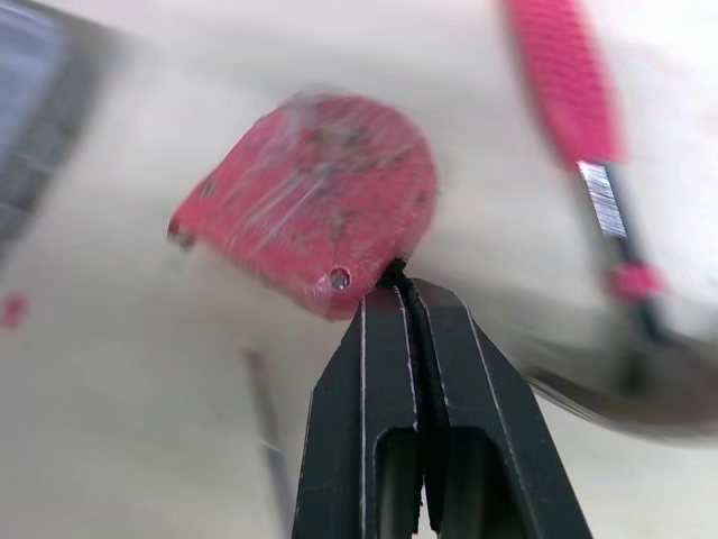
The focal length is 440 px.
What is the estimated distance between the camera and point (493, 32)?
145 mm

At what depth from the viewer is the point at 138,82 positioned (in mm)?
139

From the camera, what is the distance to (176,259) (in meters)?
0.123

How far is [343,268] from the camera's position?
0.323ft

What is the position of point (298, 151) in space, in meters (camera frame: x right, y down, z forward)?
(-0.015, -0.029, 0.109)

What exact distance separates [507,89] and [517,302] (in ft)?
0.226

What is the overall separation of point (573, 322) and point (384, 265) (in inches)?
2.34

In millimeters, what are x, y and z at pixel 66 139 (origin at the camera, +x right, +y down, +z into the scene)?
(-88, -39, 131)

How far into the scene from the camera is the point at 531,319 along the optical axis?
0.121 meters

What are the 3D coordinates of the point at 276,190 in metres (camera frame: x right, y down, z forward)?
(-0.020, -0.019, 0.106)

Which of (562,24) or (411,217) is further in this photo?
(562,24)

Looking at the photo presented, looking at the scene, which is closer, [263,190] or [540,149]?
[263,190]

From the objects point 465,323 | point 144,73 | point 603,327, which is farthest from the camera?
point 144,73

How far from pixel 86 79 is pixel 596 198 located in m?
0.161

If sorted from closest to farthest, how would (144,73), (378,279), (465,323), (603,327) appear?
1. (465,323)
2. (378,279)
3. (603,327)
4. (144,73)

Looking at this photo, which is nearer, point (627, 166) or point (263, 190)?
point (263, 190)

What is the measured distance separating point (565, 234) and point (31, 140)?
15.4 cm

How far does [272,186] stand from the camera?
0.106 meters

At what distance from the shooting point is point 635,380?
11.4cm

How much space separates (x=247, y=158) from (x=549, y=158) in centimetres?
8.9

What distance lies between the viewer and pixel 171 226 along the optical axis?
0.118 meters

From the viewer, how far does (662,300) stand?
122 mm

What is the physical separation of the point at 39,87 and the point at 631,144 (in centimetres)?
17.7
